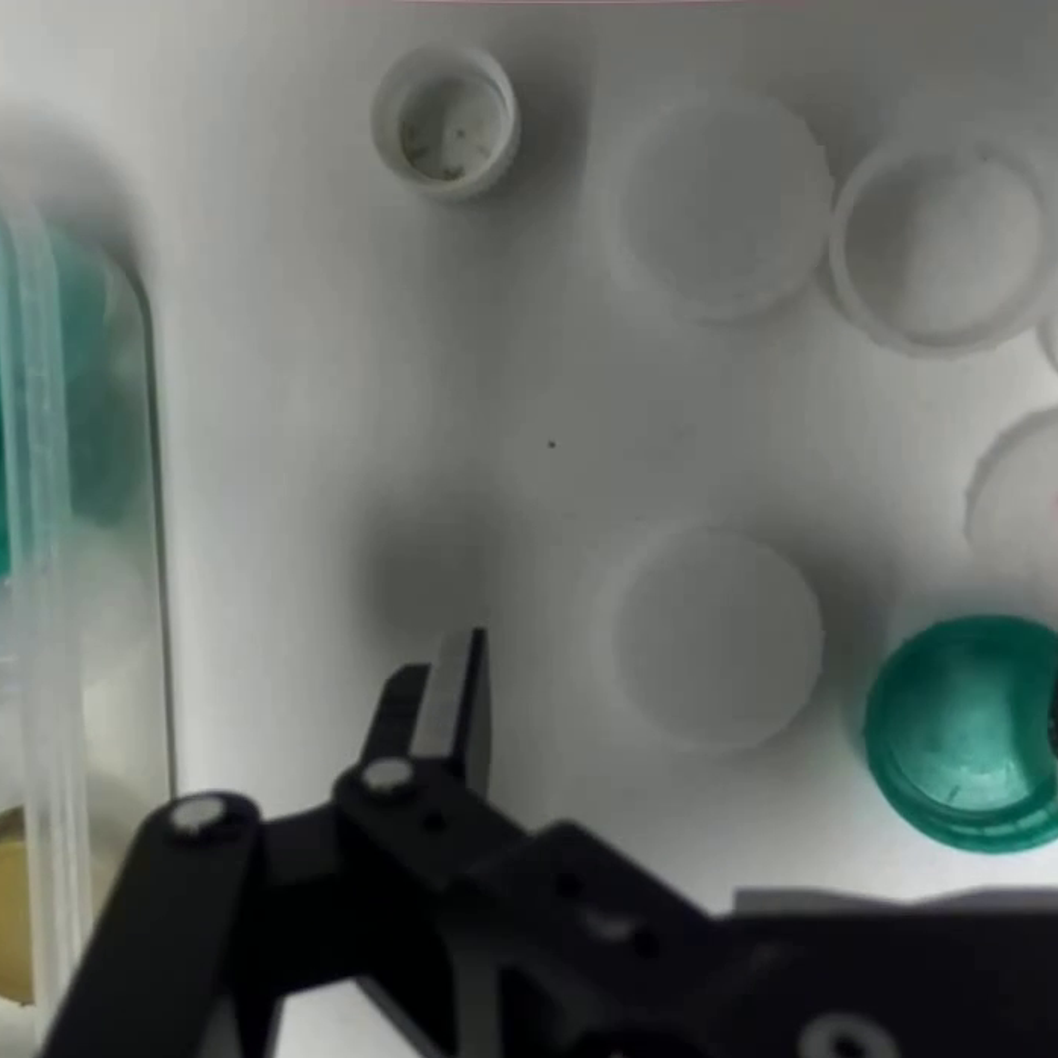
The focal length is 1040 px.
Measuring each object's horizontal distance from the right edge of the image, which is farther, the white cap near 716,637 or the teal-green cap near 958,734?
The white cap.
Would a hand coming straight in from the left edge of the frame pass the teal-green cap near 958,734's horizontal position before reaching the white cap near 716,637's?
No.
